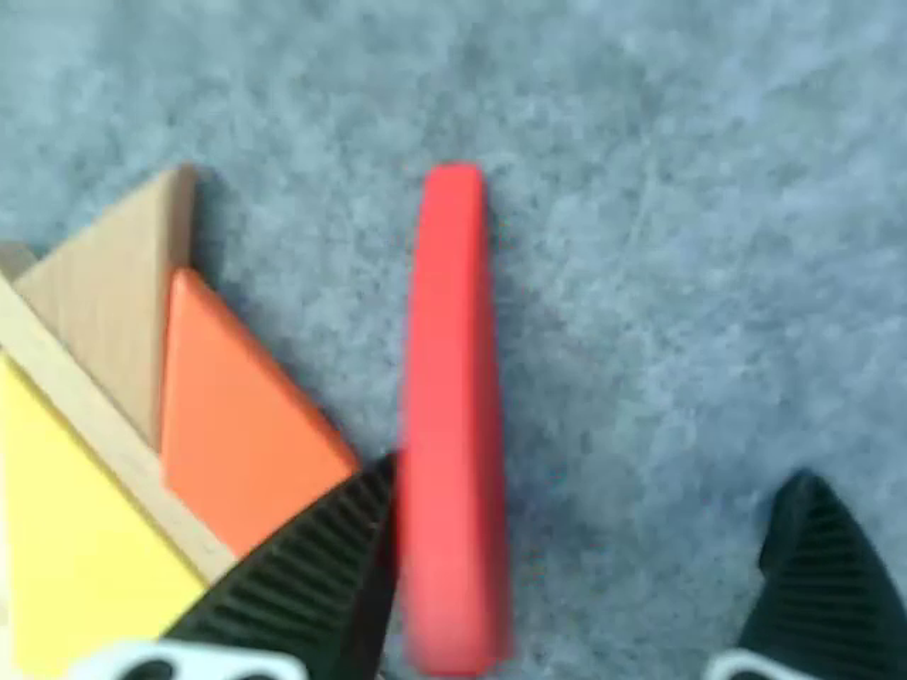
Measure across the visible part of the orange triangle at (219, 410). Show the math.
Actual span ≈ 2.6 cm
Edges: (161, 462), (275, 362)
Span in pixels = sqrt((275 - 161)^2 + (462 - 362)^2) = 152 px
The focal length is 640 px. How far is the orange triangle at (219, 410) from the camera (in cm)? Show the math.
Distance = focal length * actual span / span in pixels = 640 * 2.6 / 152 = 10.9 cm
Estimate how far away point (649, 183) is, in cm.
9.1
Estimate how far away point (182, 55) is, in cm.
9.0
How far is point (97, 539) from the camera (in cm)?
11.1
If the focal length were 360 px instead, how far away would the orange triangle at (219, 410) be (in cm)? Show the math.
Distance = focal length * actual span / span in pixels = 360 * 2.6 / 152 = 6.2 cm
